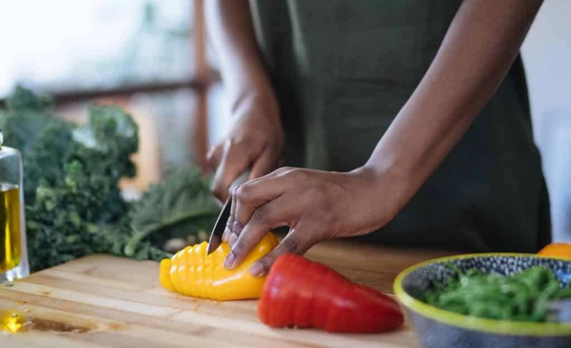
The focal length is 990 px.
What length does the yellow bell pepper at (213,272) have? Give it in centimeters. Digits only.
10.3
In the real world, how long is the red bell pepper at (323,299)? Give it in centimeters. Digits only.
10.9
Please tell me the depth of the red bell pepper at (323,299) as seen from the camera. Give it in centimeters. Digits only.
75.9
